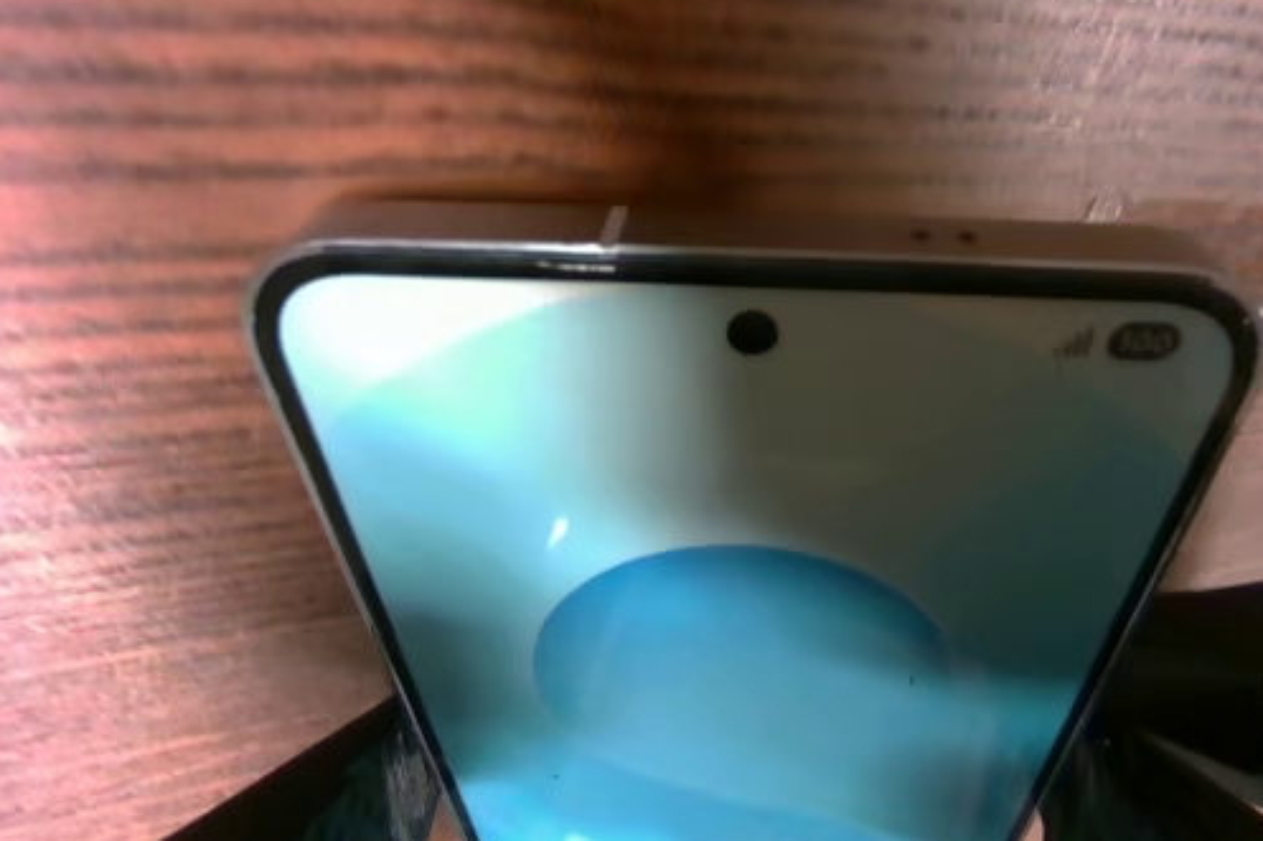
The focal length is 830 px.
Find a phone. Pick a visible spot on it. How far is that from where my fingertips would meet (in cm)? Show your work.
Where the fingertips would meet: at (740, 733), depth ~ 9.5 cm
Phone: at (761, 468), depth ~ 6.3 cm
Ahead = object depth - fingertip depth = 6.3 - 9.5 = -3.2 cm
Right of the fingertips ~ 0.2 cm
Down from the fingertips ~ -3.2 cm
Straight-line distance = sqrt(ahead**2 + right**2 + down**2) = sqrt((-3.2)**2 + 0.2**2 + (-3.2)**2) = 4.5 cm
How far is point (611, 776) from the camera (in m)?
0.091
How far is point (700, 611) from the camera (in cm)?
7.4
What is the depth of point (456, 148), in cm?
6.1
